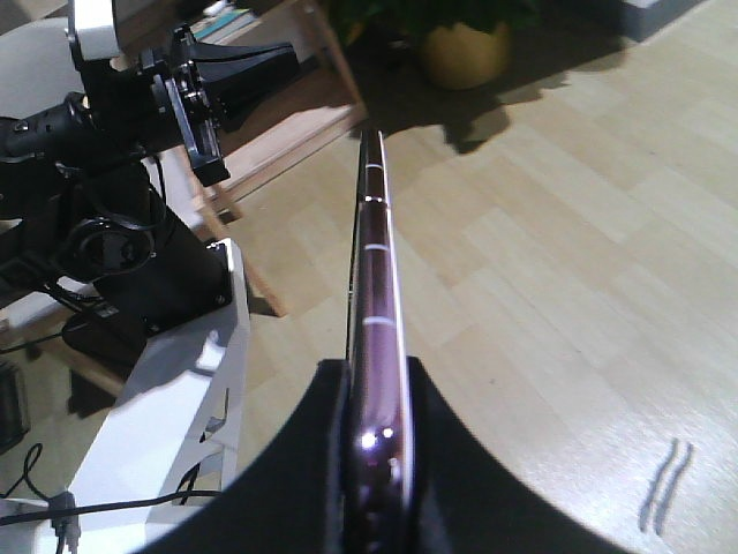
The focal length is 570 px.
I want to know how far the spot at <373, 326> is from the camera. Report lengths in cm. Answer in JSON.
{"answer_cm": 11.1}
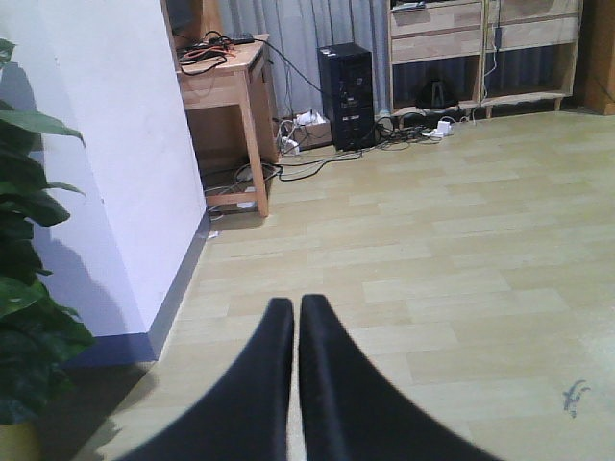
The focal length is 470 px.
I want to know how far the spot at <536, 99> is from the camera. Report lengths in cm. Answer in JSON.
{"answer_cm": 317.9}
